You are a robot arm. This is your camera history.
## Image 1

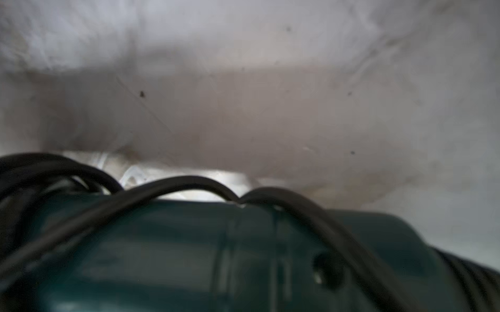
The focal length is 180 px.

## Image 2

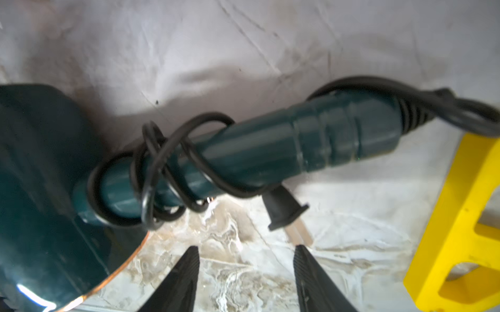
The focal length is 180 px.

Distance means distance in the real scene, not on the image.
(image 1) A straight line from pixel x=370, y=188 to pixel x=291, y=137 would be 1.4 inches long.
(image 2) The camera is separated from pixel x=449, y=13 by 3.2 inches.
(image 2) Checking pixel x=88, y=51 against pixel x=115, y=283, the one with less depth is pixel x=88, y=51.
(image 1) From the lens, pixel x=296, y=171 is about 2.8 inches away.
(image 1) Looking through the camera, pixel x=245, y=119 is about 2.6 inches away.
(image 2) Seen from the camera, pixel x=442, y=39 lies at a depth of 3.3 inches.
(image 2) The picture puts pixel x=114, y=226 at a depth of 3.4 inches.
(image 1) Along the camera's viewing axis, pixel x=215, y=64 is 2.3 inches out.
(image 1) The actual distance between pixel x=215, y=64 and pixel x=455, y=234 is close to 4.2 inches.
